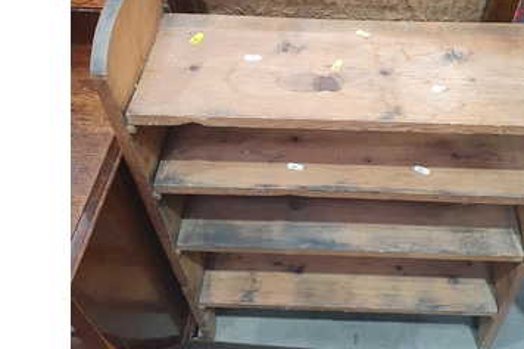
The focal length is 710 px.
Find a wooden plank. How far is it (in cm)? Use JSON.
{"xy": [365, 77], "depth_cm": 119.5}
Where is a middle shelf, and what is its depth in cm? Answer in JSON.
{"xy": [353, 167], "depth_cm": 133.5}
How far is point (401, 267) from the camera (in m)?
1.694
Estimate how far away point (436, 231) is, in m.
1.484
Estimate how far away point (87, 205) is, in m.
1.223
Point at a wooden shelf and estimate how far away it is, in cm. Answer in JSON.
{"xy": [352, 152], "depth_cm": 136.1}
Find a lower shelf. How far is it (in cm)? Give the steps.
Pixel: (351, 228)
Endpoints: (183, 223), (518, 234)
Apparent size = sqrt((518 - 183)**2 + (234 - 223)**2) = 335 px
True size ~ 70.3 cm
Distance from the camera = focal length * true size / apparent size = 710 * 70.3 / 335 = 149.0 cm
